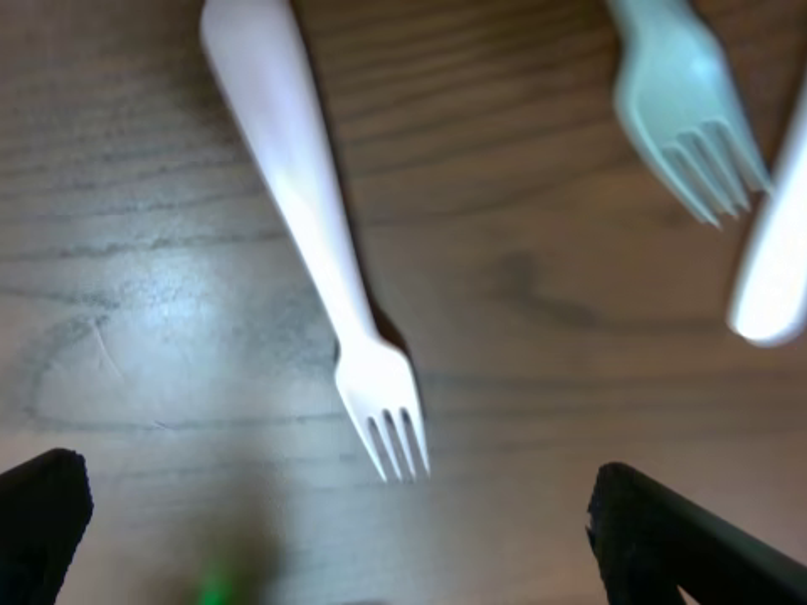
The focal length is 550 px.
**Question:** How far must the end effector travel sideways and vertically to aim directly at the fork near [681, 116], in cm? A rough figure will do.
**Answer:** 10cm to the right, then 6cm up

**Question:** Can you tell me the distance from the gripper's fingers to the white handle near [779, 279], in cm? A rough figure will do.
**Answer:** about 17cm

**Question:** Quick check: fingertips to the fork near [681, 116], along the approach axis, how far, in cm? A rough figure will do.
**Answer:** about 9cm

